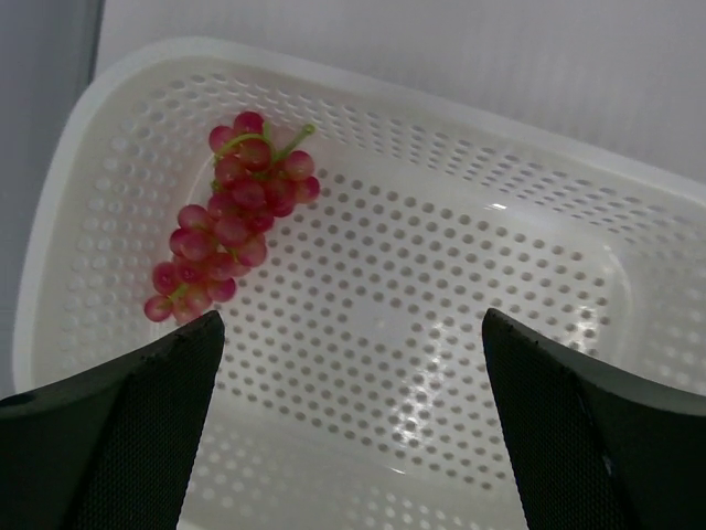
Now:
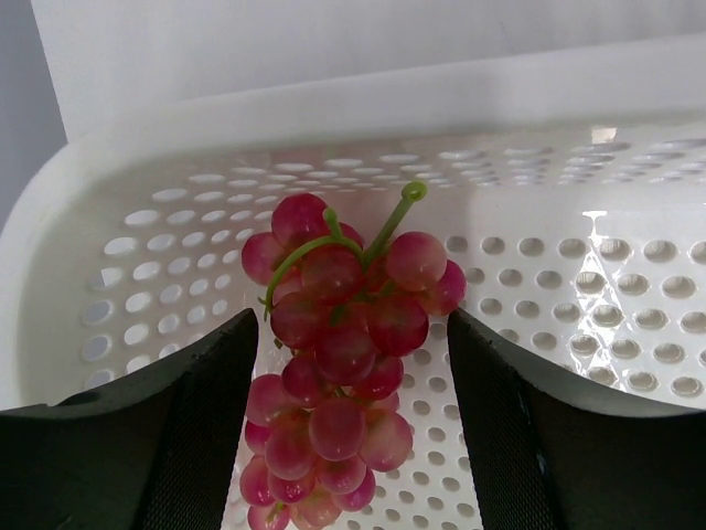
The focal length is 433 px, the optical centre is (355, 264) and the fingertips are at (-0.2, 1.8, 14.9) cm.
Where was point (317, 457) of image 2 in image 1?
[212, 252]
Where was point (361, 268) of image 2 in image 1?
[270, 159]
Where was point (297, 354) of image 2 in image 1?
[222, 190]
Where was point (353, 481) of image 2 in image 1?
[228, 271]
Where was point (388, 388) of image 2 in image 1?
[263, 227]
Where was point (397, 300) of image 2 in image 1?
[282, 182]
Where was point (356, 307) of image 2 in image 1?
[261, 178]
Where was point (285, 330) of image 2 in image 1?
[221, 174]
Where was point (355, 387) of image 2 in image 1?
[248, 214]
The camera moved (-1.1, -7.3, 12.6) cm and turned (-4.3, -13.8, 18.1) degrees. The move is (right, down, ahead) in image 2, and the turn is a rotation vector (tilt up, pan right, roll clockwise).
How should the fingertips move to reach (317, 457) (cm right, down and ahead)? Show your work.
In image 1: (212, 252)
Lens distortion: small
Without the rotation = (212, 252) rotated by (4.3, 13.8, -18.1) degrees = (318, 248)
Shift in y = 248 - 457 = -209 px
Pixels from centre = 248 - 264 = -16 px
Depth = (focal length · move down - pixels from centre · move ahead) / shift = (433 · (-7.3) - (-16) · 12.6) / (-209) = (-3160.9 - (-201.6)) / (-209) = -2959.3 / (-209) = 14.2 cm
Right of the camera = (x - centre x) · depth / focal length = (317 - 355) · 14.2 / 433 = -1.2 cm
Down from the camera = (y - centre y) · depth / focal length = (457 - 264) · 14.2 / 433 = 6.3 cm
Offset = (right, down, depth) - fingertips = (-1.2, 6.3, 14.2) - (-0.2, 1.8, 14.9) = (-1.0, 4.5, -0.7) cm
If I closed now, would that point be between the fingertips? no
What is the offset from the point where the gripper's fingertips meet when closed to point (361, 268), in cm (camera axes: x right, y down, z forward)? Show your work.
In image 1: (270, 159)
Lens distortion: small
Without the rotation = (270, 159) rotated by (4.3, 13.8, -18.1) degrees = (340, 143)
Shift in y = 143 - 268 = -125 px
Pixels from centre = 143 - 264 = -121 px
Depth = (focal length · move down - pixels from centre · move ahead) / shift = (433 · (-7.3) - (-121) · 12.6) / (-125) = (-3160.9 - (-1524.6)) / (-125) = -1636.3 / (-125) = 13.1 cm
Right of the camera = (x - centre x) · depth / focal length = (361 - 355) · 13.1 / 433 = 0.2 cm
Down from the camera = (y - centre y) · depth / focal length = (268 - 264) · 13.1 / 433 = 0.1 cm
Offset = (right, down, depth) - fingertips = (0.2, 0.1, 13.1) - (-0.2, 1.8, 14.9) = (0.4, -1.7, -1.8) cm
If I closed now, would that point be between the fingertips? no
